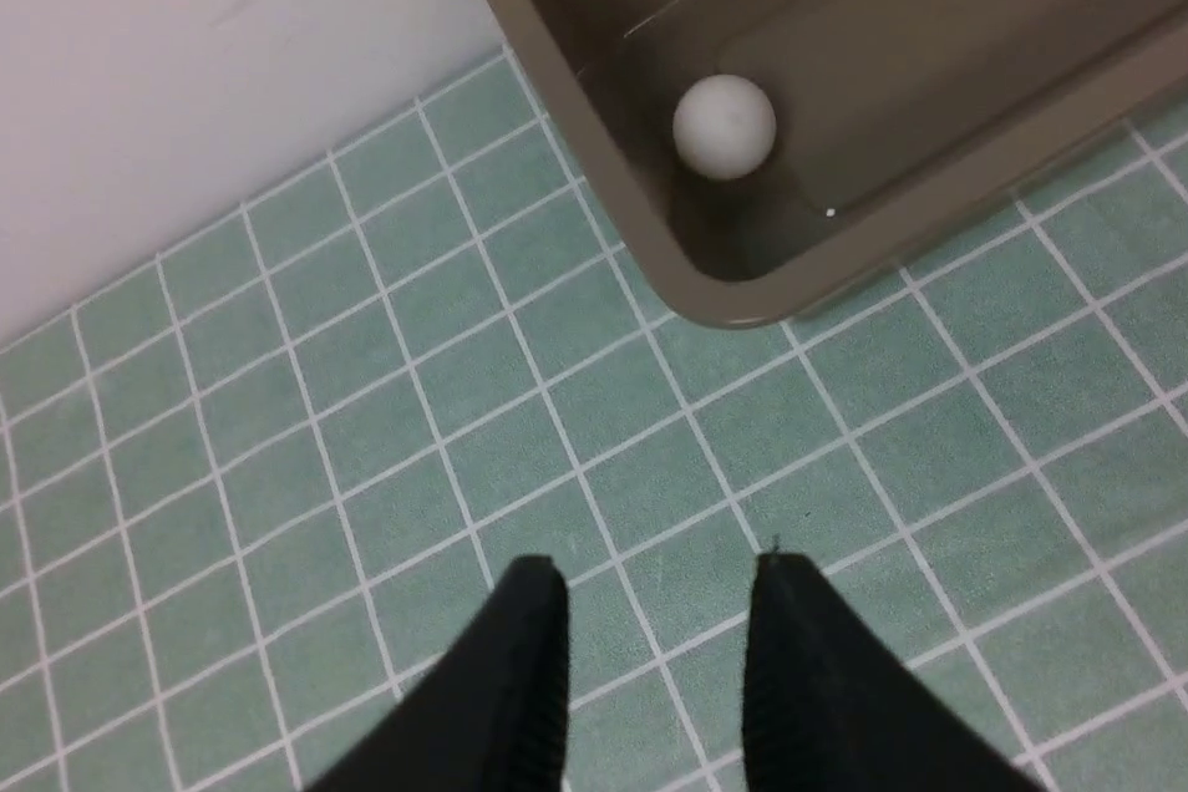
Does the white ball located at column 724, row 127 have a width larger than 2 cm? yes
